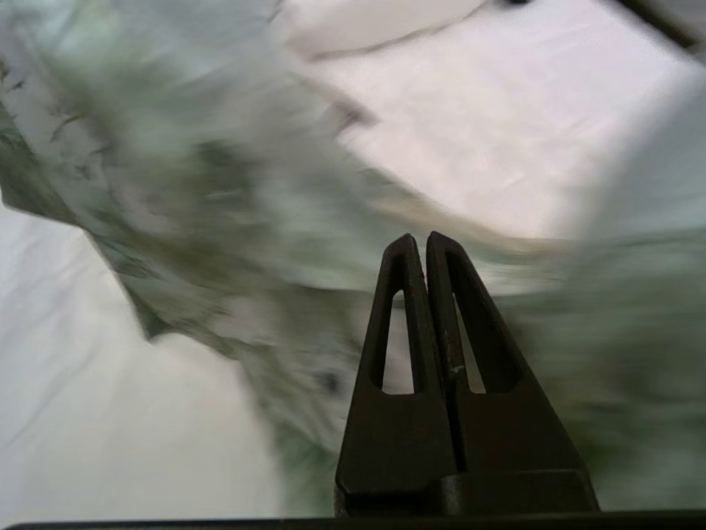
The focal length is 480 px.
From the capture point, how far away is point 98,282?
1.719 ft

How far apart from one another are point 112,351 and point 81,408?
5.9 cm

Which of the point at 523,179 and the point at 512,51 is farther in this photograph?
the point at 512,51

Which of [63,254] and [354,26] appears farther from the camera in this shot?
[354,26]

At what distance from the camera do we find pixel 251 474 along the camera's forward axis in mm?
365

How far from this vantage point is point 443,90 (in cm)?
71.8

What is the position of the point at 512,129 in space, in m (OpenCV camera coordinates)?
(0.213, -0.181, 0.622)

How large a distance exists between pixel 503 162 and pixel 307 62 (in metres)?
0.402

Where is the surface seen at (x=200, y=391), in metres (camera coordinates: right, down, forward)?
(-0.134, 0.112, 0.423)

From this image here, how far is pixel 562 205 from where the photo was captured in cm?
51.1

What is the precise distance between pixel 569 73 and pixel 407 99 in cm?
24.8

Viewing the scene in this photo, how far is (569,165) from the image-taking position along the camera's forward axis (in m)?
0.553

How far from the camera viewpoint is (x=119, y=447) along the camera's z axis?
391mm

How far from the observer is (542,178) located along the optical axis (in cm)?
54.5

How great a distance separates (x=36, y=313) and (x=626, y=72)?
827mm

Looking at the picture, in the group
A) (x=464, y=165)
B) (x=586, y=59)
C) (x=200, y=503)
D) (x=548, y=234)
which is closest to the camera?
(x=200, y=503)

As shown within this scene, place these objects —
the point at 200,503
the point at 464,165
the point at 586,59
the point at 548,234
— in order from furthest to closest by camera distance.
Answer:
the point at 586,59
the point at 464,165
the point at 548,234
the point at 200,503

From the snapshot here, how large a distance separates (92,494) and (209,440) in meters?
0.091

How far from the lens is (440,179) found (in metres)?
0.580

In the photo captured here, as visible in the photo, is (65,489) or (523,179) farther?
(523,179)

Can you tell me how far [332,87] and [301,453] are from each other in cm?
55.0

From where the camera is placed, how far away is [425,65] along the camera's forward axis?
77.2 cm

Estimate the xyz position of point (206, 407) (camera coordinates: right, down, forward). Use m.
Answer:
(-0.126, 0.122, 0.412)
